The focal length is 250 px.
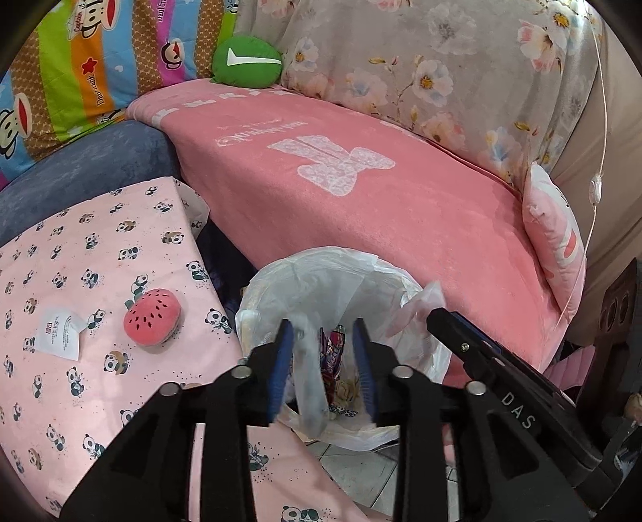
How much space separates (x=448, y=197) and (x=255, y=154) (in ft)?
1.433

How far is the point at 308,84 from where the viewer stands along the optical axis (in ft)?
3.057

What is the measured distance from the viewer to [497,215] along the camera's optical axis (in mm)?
528

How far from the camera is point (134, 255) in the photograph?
28.1cm

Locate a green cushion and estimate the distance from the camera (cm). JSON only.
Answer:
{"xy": [247, 62], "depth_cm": 84.4}

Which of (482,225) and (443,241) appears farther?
(482,225)

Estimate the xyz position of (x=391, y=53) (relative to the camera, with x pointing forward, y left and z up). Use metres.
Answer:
(0.642, -0.258, 0.764)

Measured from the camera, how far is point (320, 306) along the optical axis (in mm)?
428

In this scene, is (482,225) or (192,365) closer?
(192,365)

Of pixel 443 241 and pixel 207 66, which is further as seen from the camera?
pixel 207 66

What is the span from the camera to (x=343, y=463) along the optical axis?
708 mm

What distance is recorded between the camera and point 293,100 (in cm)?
83.2

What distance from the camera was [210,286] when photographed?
291 mm

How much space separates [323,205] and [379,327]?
218mm

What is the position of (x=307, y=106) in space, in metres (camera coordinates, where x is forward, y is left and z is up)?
(0.795, 0.052, 0.576)

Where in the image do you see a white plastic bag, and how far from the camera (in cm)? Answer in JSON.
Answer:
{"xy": [321, 257], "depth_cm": 34.5}

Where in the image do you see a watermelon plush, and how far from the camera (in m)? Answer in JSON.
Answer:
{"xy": [153, 317], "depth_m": 0.203}

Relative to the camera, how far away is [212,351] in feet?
0.760

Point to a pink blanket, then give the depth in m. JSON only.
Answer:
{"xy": [401, 209], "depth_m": 0.433}

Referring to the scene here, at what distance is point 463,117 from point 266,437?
0.991 meters

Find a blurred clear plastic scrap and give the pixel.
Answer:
[307, 386]

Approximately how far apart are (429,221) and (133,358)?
503 millimetres

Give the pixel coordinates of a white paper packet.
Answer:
(60,331)
